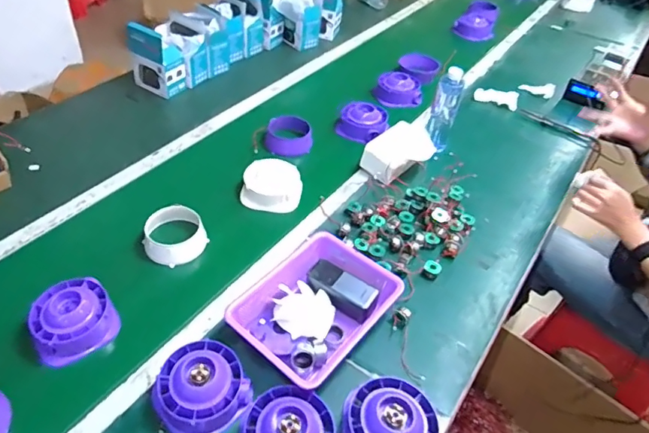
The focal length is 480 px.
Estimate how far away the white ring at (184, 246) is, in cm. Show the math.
Edges: (142, 239), (209, 239)
Real size ≈ 13.9 cm
Size in pixels = 209 - 142 = 67 px
Depth = focal length * real size / size in pixels = 480 * 13.9 / 67 = 99.6 cm
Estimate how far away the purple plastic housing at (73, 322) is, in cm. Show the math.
Edges: (32, 343), (111, 301)
Real size ≈ 15.9 cm
Size in pixels = sqrt((111 - 32)^2 + (343 - 301)^2) = 89 px
Depth = focal length * real size / size in pixels = 480 * 15.9 / 89 = 85.8 cm
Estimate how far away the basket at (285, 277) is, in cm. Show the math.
Edges: (361, 253), (266, 359)
Real size ≈ 25.7 cm
Size in pixels = sqrt((361 - 266)^2 + (359 - 253)^2) = 142 px
Depth = focal length * real size / size in pixels = 480 * 25.7 / 142 = 86.9 cm
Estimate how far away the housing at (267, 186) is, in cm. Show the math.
Edges: (241, 187), (302, 187)
Real size ≈ 14.6 cm
Size in pixels = 302 - 241 = 61 px
Depth = focal length * real size / size in pixels = 480 * 14.6 / 61 = 114.9 cm
